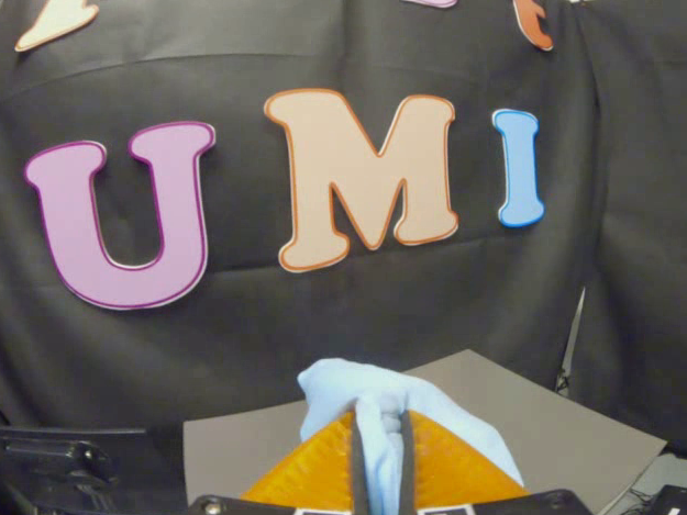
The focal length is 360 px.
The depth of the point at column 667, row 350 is 671 millimetres.
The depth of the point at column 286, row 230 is 519 millimetres.
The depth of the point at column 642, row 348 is 750 millimetres.
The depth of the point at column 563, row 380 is 1006 millimetres.
